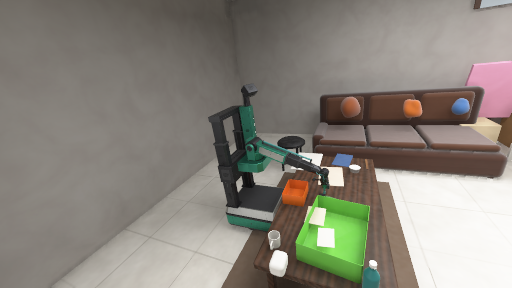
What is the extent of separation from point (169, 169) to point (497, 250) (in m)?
3.307

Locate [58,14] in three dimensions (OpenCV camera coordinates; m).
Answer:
(-1.629, -1.068, 1.683)

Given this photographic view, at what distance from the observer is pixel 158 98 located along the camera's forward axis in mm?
2601

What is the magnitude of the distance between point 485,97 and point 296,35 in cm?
293.7

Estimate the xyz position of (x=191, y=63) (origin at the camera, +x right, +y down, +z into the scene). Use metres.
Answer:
(-0.985, -1.229, 3.115)

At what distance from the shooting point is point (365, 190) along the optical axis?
5.888 ft

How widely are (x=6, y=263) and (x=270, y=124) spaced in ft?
13.191

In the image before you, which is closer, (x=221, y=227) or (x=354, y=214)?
(x=354, y=214)

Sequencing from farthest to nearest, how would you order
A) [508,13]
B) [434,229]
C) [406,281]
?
[508,13]
[434,229]
[406,281]

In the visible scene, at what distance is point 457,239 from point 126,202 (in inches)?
124.17

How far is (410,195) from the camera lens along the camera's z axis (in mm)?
2220

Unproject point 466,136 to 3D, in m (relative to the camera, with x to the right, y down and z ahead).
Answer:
(2.589, -0.092, 2.509)

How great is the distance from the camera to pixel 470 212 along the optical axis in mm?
1909

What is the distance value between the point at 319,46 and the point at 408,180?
2588 millimetres

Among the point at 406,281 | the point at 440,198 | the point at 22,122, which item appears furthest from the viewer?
the point at 440,198

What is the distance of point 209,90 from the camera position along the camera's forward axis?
3543mm

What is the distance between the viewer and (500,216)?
182.7 centimetres

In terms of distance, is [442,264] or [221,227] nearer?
[442,264]

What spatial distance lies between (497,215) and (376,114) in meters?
1.781

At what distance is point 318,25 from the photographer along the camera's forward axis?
354.1 cm

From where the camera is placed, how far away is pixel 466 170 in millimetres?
2360

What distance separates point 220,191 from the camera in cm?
273.5
